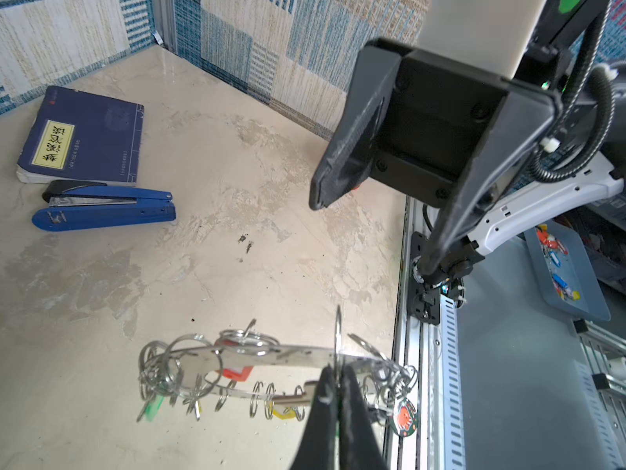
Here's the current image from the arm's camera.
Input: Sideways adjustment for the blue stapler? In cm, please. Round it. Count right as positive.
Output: -34
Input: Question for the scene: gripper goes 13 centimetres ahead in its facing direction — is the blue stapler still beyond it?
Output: Yes
